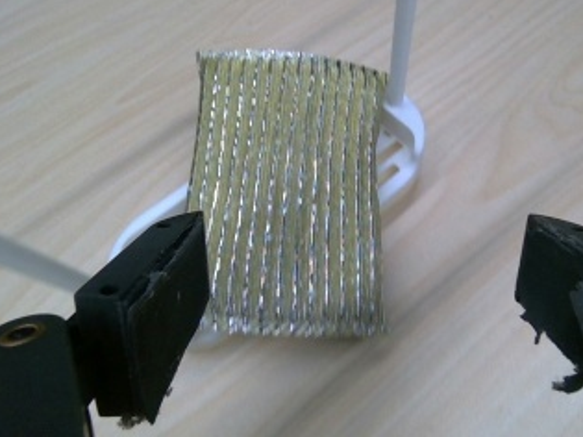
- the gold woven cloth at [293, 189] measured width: 80 mm.
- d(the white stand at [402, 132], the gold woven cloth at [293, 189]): 65 mm.
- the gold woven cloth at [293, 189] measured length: 121 mm.
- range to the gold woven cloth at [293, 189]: 171 mm.
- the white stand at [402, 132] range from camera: 197 mm.
